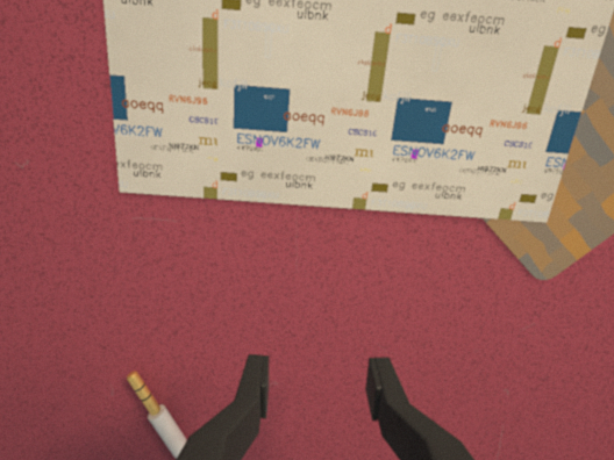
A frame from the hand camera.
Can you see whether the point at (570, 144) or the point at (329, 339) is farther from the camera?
The point at (329, 339)

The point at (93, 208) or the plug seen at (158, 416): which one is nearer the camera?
The point at (93, 208)

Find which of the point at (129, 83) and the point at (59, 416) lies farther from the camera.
The point at (59, 416)

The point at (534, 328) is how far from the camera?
~0.226 m

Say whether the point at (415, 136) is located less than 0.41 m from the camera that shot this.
Yes

